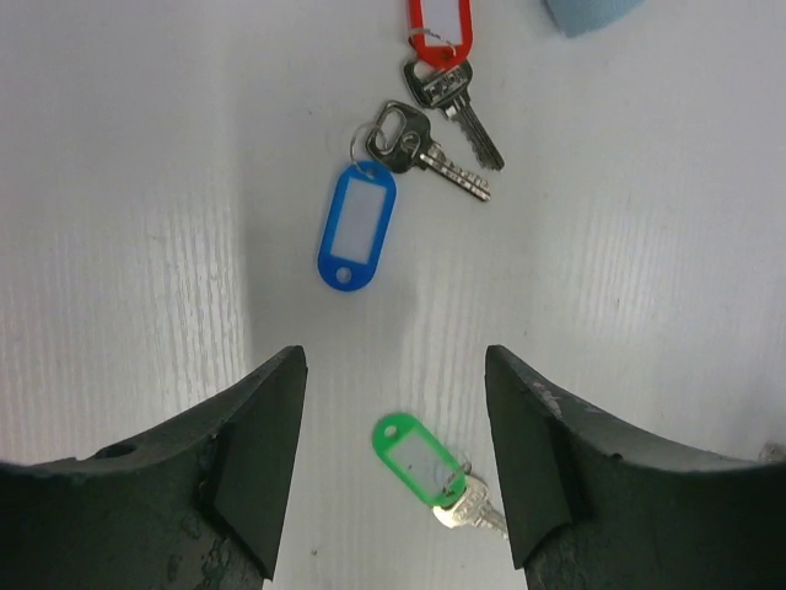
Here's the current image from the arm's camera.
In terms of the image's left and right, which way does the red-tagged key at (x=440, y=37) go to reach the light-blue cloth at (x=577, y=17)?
Right
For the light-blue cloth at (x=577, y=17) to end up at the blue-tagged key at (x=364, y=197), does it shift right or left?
Left
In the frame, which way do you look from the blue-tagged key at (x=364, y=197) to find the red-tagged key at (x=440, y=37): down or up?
Up
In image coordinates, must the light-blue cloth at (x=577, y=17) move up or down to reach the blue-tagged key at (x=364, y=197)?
Down
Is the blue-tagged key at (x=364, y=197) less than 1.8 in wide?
Yes
